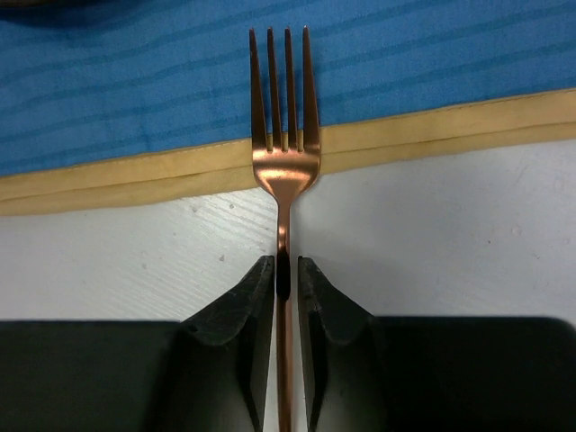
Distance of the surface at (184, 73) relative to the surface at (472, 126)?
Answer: roughly 0.109 meters
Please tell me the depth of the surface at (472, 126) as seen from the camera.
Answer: roughly 0.125 meters
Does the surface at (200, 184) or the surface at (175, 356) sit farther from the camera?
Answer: the surface at (200, 184)
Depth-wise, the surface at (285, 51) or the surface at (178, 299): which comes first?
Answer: the surface at (285, 51)
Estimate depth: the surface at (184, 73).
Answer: roughly 0.138 meters
